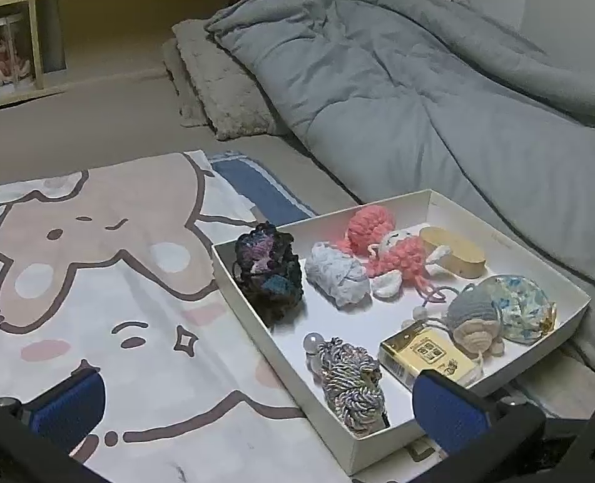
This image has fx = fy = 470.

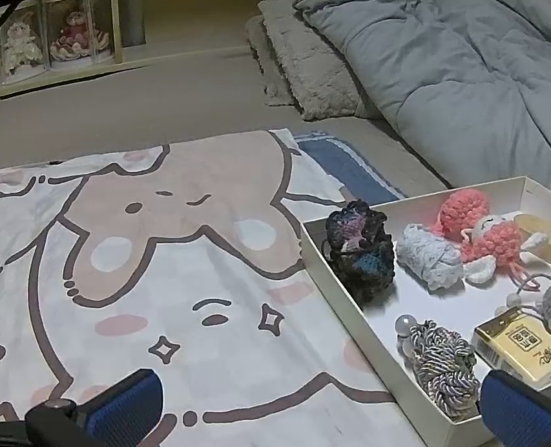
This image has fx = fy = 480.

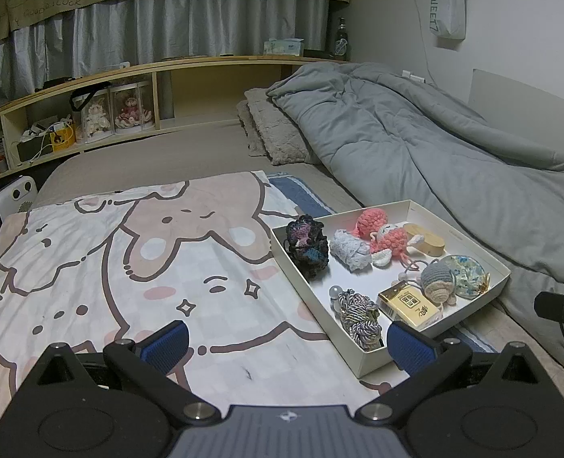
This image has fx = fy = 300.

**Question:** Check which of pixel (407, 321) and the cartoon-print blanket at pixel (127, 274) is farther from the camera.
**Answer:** The cartoon-print blanket at pixel (127, 274)

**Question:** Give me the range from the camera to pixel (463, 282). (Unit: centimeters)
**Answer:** 39 cm

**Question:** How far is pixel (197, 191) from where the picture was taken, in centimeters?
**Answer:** 67 cm

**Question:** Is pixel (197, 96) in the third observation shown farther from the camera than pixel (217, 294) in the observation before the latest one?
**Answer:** Yes

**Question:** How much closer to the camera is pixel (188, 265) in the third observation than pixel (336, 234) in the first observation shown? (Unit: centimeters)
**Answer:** 8 cm

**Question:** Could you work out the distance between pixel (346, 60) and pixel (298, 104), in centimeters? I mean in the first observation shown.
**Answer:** 14 cm

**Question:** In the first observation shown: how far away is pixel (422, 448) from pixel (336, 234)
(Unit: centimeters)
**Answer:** 28 cm

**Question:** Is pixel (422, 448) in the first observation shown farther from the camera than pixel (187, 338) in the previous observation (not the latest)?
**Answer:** No

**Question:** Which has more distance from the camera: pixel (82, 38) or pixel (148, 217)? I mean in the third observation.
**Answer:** Pixel (82, 38)

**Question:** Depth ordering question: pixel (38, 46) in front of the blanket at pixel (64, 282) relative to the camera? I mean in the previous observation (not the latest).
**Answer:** No

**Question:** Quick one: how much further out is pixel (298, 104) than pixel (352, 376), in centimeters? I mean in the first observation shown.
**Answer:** 46 cm

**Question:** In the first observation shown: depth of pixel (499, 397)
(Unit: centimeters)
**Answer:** 39 cm

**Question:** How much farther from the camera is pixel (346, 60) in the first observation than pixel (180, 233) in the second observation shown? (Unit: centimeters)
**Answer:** 29 cm

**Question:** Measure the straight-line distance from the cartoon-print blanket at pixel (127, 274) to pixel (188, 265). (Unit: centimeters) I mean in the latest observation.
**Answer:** 10 cm

